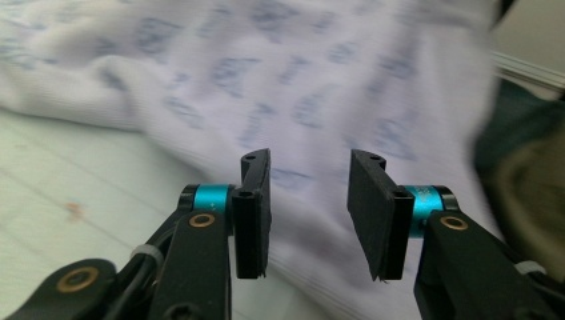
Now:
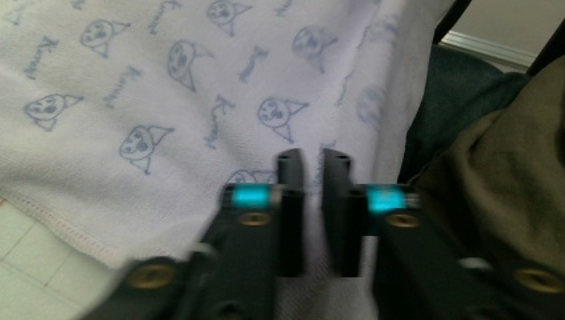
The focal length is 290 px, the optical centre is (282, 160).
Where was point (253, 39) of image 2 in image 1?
[313, 64]
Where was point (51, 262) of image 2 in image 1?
hidden
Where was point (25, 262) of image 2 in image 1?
hidden
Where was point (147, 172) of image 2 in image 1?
hidden
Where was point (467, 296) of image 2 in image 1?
on the gripper
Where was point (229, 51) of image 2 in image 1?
[289, 75]
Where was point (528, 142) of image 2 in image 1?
out of view
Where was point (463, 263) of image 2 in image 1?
on the gripper
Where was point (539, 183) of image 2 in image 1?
out of view
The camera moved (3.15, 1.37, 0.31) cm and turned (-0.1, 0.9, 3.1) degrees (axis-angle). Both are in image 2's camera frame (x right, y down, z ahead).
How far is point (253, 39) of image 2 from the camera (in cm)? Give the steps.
Same point in image 1: (313, 64)
Lens distortion: small
With the camera's turn undone = (313, 64) rotated by (0.1, -0.9, -3.1) degrees = (303, 62)
Shift in x = 303 - 253 = 50 px
Pixels from centre = 303 - 282 = 21 px
Depth = (focal length * move right - pixels from centre * move ahead) / shift = (290 * 3.15 - 21 * 0.31) / 50 = (913.5 - 6.51) / 50 = 906.99 / 50 = 18.1 cm
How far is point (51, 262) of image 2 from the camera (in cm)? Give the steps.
Same point in image 1: hidden, so can't triangulate
Depth by eye ~ 11.9 cm
